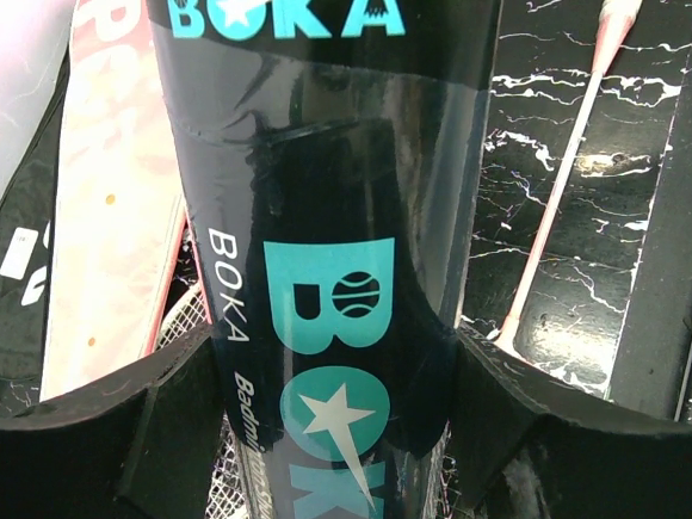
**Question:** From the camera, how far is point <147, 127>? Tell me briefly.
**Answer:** Point <147, 127> sits 49.3 cm from the camera.

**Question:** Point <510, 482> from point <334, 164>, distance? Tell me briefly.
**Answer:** The estimated distance from point <334, 164> to point <510, 482> is 6.4 cm.

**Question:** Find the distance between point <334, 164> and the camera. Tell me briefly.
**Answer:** Point <334, 164> has a depth from the camera of 7.5 cm.

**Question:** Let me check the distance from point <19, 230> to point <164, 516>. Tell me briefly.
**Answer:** The Euclidean distance from point <19, 230> to point <164, 516> measures 60.0 cm.

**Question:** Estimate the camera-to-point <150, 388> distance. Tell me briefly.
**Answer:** The z-distance from the camera to point <150, 388> is 8.5 cm.

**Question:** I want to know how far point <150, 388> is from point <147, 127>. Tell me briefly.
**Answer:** Taking depth into account, point <150, 388> and point <147, 127> are 47.3 cm apart.

